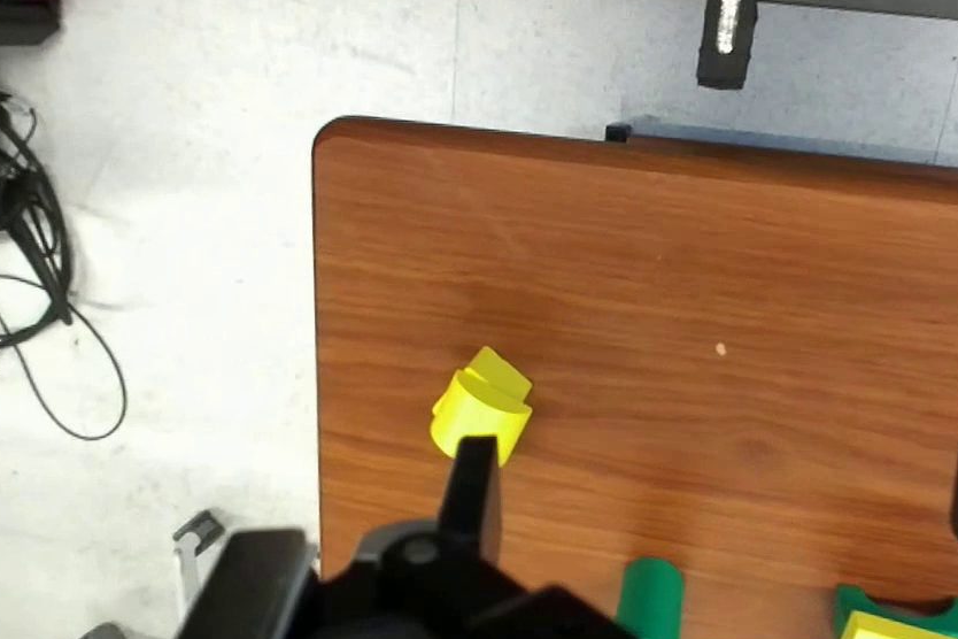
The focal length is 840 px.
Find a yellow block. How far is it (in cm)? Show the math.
Pixel: (479, 409)
Edges: (447, 388), (521, 434)
Span in the image = √((521 - 447)² + (434 - 388)²) = 87 px
Physical span ≈ 3.6 cm
Depth = focal length × physical span / span in the image = 840 × 3.6 / 87 = 34.8 cm
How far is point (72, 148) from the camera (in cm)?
120.7
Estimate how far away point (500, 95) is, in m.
1.06
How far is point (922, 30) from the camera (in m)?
0.93
